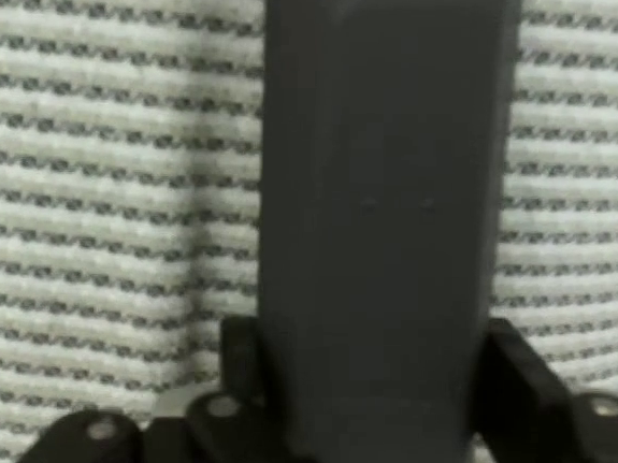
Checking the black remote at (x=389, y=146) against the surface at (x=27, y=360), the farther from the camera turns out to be the surface at (x=27, y=360).
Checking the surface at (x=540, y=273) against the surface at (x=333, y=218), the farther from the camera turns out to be the surface at (x=540, y=273).
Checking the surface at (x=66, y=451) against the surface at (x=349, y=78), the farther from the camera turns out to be the surface at (x=349, y=78).
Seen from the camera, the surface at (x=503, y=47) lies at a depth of fourteen centimetres.
